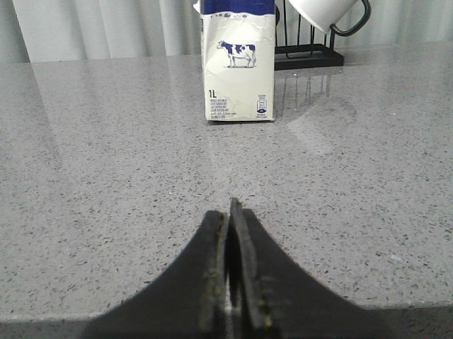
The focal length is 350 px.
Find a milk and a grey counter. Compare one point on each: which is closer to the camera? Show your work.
Milk: pixel (239, 67), depth ≈ 35.4 cm
Grey counter: pixel (107, 176), depth ≈ 29.9 cm
Comparison: 29.9 < 35.4
Closer: grey counter
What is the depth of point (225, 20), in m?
0.336
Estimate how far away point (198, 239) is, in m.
0.094
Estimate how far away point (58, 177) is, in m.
0.303
